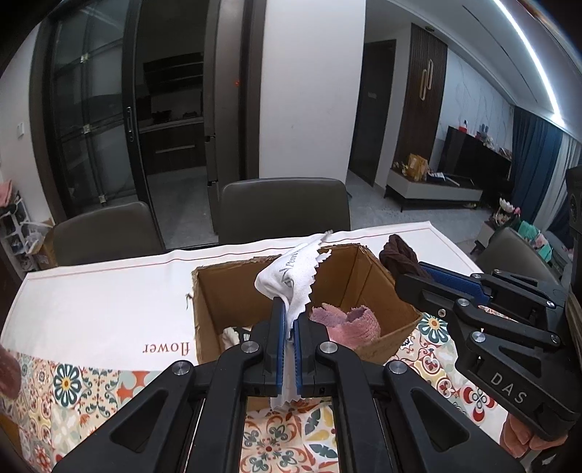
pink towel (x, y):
(349, 322)
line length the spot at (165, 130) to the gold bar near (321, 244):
not in the image
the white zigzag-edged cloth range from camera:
4 inches
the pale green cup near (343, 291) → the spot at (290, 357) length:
not in this picture
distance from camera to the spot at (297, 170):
52 inches
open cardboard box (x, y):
(226, 291)
